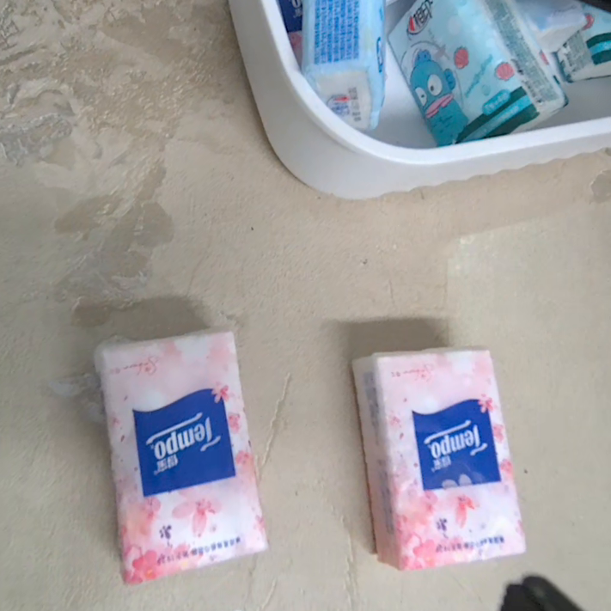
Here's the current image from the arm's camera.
Does the pink packet at x=179, y=433 surpass 0.022 m in width?
=> Yep
The pink packet at x=179, y=433 — depth?
=> ~0.196 m
